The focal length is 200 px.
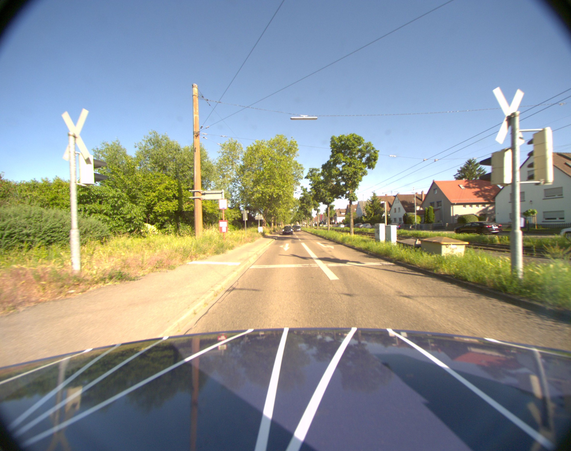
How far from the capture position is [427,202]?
43.9 m

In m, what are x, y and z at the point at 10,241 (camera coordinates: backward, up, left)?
(-6.90, -0.48, 9.50)

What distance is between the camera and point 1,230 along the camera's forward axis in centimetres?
659

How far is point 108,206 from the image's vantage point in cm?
1428

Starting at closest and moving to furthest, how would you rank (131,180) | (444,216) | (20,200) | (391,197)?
1. (20,200)
2. (131,180)
3. (444,216)
4. (391,197)

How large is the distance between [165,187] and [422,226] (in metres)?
41.9

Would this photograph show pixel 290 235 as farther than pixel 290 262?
Yes

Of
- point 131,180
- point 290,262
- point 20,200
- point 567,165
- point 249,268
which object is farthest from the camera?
point 567,165

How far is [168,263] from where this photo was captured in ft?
22.6

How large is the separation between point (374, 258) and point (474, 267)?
390cm

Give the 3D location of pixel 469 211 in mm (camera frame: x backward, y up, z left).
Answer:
(-37177, 3082, -34003)

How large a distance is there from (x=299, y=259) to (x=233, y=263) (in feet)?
11.0

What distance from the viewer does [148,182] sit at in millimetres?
16794

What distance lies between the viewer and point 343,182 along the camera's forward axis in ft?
53.1

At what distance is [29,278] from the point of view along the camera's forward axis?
4.12 metres

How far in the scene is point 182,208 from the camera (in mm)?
17125

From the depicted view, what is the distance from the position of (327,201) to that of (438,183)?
3012cm

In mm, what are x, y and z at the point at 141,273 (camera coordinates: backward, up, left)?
(-5885, -1331, 4247)

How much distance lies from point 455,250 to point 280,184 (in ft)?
84.5

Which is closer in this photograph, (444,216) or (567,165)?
(567,165)

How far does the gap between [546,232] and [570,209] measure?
780 centimetres

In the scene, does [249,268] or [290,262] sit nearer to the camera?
[249,268]

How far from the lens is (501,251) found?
11.4 metres
